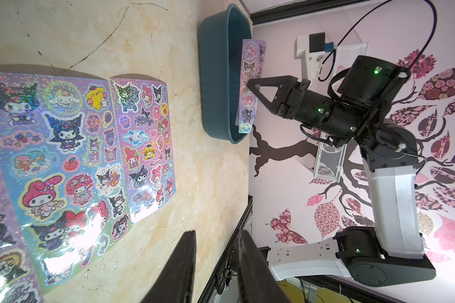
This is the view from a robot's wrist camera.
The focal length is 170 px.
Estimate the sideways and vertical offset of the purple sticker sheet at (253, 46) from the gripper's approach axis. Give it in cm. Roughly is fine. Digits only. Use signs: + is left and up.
(-8, 10)
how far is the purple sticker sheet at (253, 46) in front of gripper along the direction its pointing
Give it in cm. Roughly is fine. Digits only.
31
